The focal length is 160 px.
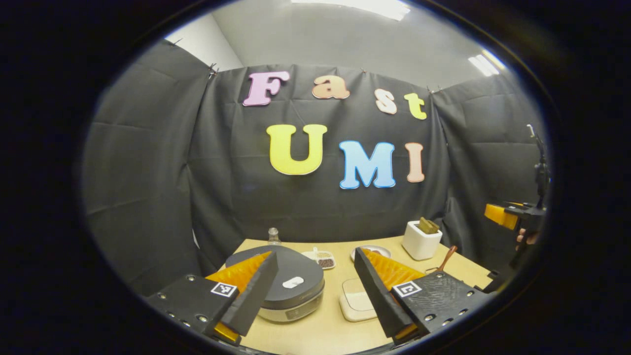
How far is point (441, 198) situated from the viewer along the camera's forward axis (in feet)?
3.238

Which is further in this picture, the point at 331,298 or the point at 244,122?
the point at 244,122

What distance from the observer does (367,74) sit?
90.5cm

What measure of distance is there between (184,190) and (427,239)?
1376 millimetres

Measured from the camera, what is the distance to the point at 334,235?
36.46 inches

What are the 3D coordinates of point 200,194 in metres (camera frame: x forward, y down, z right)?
(0.813, 0.087, -0.739)

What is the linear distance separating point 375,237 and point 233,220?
0.938 m

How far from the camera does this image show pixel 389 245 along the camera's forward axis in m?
0.827

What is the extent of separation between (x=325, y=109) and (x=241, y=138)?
0.566 m

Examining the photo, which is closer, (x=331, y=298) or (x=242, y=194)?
(x=331, y=298)

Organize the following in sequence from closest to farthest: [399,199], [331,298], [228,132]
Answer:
[331,298], [228,132], [399,199]

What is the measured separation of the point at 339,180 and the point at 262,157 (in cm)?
48.3

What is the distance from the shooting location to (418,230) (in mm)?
651

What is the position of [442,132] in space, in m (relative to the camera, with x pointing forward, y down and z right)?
(0.954, -0.483, 1.090)

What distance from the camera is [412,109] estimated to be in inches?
36.46

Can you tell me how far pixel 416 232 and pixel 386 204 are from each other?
325 millimetres

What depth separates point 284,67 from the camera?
0.870 meters

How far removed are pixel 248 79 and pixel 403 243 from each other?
5.346 ft

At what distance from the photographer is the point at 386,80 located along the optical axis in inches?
36.41

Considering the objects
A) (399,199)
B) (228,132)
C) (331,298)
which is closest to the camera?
(331,298)

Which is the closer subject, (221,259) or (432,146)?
(221,259)

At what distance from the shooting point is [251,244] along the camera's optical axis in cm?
82.6

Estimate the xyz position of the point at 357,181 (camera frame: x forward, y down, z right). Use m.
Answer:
(0.930, -0.006, 0.255)
